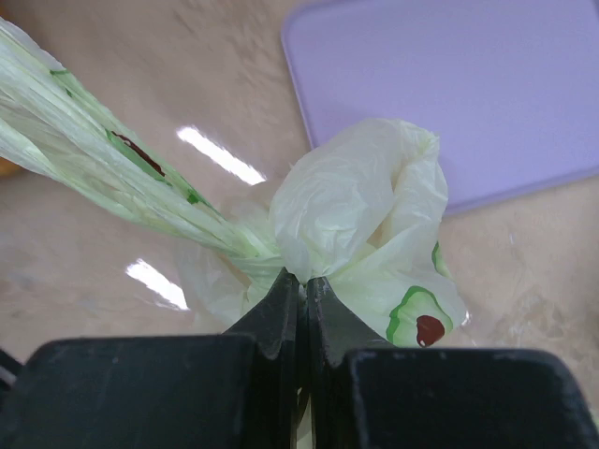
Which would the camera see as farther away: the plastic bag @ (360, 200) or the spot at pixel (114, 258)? spot at pixel (114, 258)
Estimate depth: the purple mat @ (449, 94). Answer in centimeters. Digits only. 33.7
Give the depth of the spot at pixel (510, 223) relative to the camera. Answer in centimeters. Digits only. 33.0
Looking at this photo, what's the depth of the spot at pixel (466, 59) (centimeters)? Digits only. 34.1
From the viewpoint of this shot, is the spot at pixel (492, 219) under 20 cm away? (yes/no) no
